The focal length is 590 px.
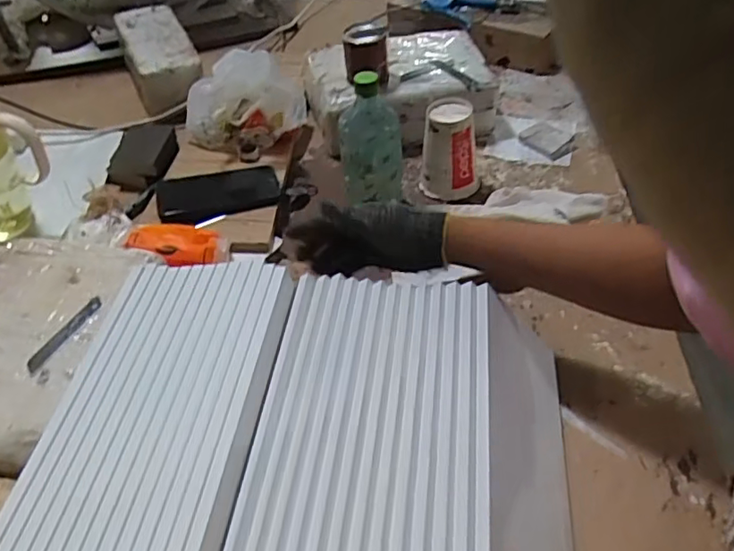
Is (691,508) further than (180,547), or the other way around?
(691,508)

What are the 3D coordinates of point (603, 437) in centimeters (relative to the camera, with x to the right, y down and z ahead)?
(23.5, 16.1, 59.2)

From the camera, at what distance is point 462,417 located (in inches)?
20.69

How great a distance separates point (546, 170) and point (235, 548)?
0.667m

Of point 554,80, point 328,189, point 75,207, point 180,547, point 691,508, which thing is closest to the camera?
point 180,547

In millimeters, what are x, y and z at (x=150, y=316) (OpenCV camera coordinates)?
(-215, 40, 581)

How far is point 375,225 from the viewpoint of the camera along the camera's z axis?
0.600m

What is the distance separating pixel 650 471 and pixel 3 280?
0.693 m

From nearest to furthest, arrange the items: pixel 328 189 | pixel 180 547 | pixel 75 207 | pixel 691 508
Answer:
pixel 180 547 → pixel 691 508 → pixel 75 207 → pixel 328 189

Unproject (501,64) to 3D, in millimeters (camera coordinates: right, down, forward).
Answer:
(245, -383, 1079)

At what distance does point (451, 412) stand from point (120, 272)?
15.19 inches

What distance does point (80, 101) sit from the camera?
42.29 inches

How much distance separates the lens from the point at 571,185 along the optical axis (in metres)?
0.864

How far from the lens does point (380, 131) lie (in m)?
0.738

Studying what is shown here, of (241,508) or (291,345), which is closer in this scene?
(241,508)

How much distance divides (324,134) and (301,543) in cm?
63.5

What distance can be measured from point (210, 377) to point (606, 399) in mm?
405

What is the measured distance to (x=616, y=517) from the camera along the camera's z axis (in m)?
0.540

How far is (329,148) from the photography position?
0.933 m

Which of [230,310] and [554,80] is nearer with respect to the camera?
[230,310]

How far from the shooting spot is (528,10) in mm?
1081

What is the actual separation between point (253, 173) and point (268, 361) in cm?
39.6

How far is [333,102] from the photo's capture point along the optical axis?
0.883 metres
